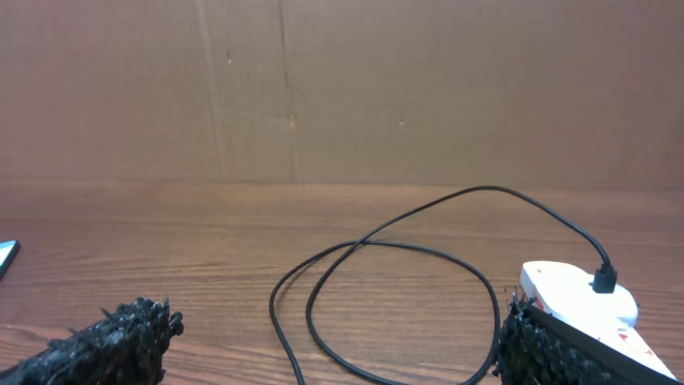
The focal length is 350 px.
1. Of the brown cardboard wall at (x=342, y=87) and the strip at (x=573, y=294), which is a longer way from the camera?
the brown cardboard wall
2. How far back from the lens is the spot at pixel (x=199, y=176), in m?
about 0.69 meters
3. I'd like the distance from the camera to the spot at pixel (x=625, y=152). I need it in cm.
about 56 centimeters
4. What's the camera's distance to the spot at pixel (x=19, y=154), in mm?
about 723 millimeters
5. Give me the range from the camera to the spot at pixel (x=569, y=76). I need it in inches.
about 21 inches
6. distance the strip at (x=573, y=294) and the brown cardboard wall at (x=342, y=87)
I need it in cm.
about 44 centimeters
